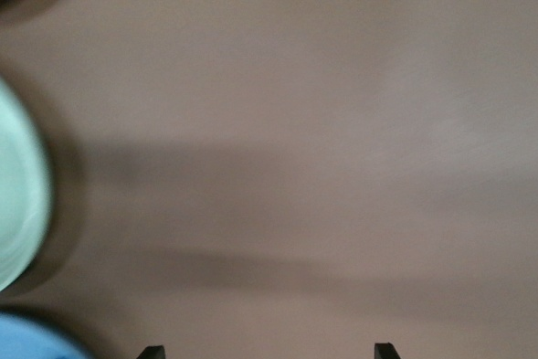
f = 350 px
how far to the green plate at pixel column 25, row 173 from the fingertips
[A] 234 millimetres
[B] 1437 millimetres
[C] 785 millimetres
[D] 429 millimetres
A
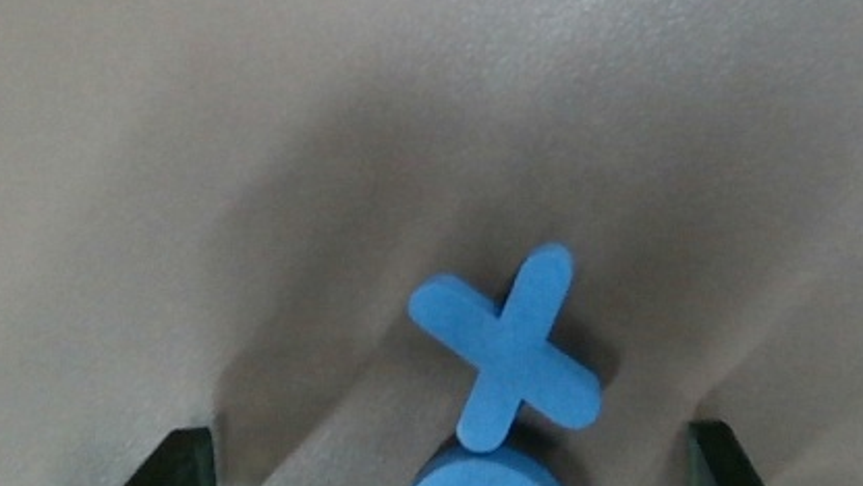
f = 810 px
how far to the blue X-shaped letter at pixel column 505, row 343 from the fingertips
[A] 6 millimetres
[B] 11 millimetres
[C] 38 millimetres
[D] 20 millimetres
C
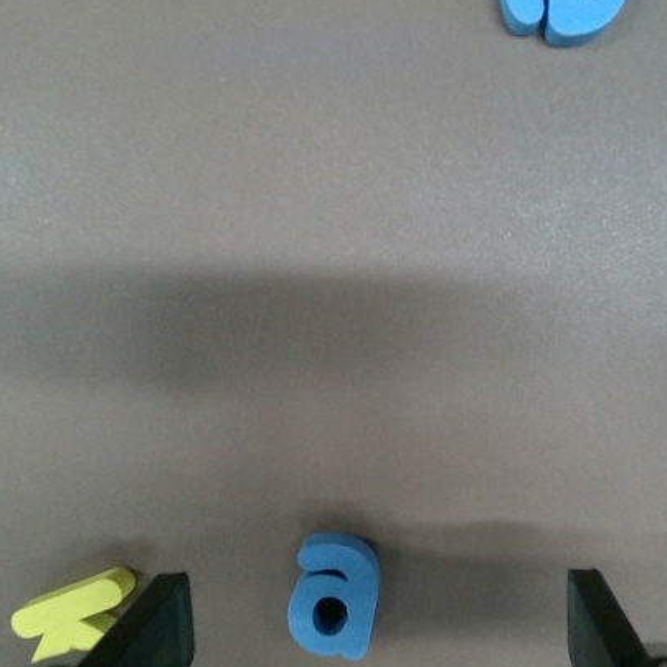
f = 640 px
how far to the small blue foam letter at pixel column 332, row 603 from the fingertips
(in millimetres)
28 millimetres
